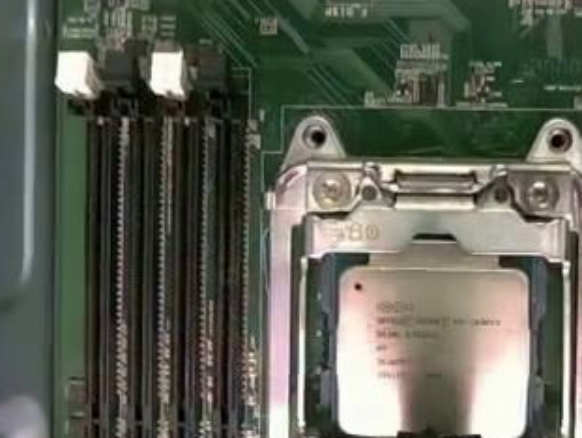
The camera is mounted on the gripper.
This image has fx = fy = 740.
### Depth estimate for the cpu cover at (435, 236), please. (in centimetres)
16.2 cm

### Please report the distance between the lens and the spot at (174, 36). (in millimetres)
177 mm

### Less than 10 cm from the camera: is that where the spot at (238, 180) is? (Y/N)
N

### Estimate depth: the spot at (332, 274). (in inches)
6.7 in

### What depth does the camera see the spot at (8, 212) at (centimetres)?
17.3 cm

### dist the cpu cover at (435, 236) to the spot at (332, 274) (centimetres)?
2.5 cm

